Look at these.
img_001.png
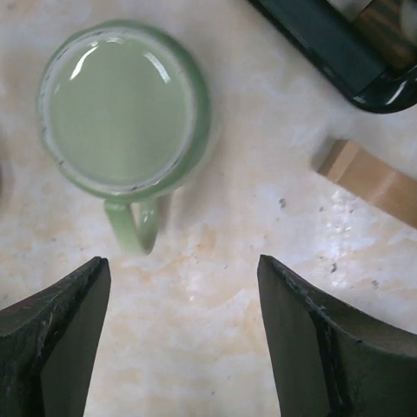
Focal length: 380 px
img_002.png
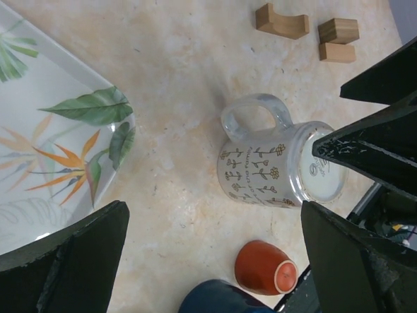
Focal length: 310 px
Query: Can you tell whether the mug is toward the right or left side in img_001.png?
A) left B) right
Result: A
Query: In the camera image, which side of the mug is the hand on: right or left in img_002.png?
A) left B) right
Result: A
